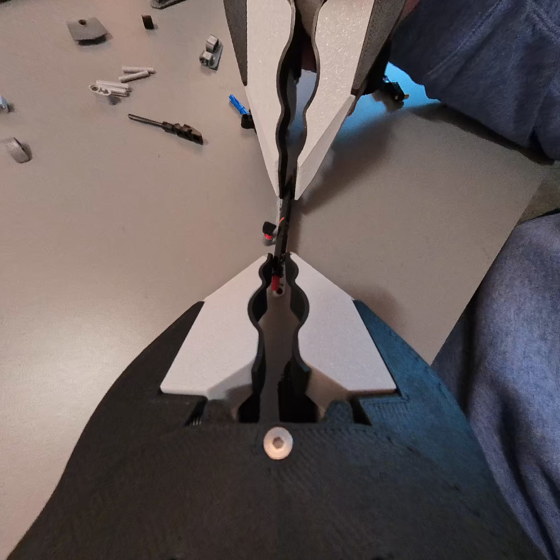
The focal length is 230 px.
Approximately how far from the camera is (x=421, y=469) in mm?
45

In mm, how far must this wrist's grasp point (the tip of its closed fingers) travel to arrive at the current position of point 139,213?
107

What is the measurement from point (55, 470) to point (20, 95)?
0.252 metres

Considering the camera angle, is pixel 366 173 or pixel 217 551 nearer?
pixel 217 551

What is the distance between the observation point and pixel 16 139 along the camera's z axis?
16.0 cm

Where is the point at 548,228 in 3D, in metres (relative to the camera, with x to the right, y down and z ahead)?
(0.244, -0.047, 0.214)

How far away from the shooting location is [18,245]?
0.485 feet

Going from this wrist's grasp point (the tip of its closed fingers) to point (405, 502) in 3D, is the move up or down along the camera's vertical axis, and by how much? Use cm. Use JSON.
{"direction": "down", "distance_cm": 5.5}

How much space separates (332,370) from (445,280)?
0.188m

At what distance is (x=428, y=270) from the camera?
203 mm

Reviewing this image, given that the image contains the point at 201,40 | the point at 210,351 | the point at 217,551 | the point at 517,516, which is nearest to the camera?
the point at 217,551

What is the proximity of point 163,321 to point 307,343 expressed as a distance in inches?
4.48

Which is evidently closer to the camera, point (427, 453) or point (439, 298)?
point (427, 453)

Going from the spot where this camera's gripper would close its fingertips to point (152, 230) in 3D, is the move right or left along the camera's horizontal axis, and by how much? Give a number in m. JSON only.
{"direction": "left", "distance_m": 0.090}

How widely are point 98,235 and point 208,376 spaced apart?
0.490 feet

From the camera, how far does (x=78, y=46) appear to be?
0.194 m

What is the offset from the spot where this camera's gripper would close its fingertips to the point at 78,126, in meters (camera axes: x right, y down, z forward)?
(-0.151, -0.099, 0.024)

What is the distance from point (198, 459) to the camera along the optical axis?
4.7 centimetres

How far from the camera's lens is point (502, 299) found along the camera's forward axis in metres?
0.189

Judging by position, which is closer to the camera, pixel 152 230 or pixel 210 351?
pixel 210 351

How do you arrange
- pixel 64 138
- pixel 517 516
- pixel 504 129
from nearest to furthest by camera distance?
pixel 517 516 → pixel 64 138 → pixel 504 129

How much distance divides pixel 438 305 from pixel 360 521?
19.7cm

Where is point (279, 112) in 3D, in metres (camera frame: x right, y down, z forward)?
(0.000, -0.098, 0.137)

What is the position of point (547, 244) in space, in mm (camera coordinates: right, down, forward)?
(223, -29, 197)

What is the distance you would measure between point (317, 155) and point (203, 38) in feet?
0.638

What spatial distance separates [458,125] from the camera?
0.260m

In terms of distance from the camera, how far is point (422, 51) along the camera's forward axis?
0.200m
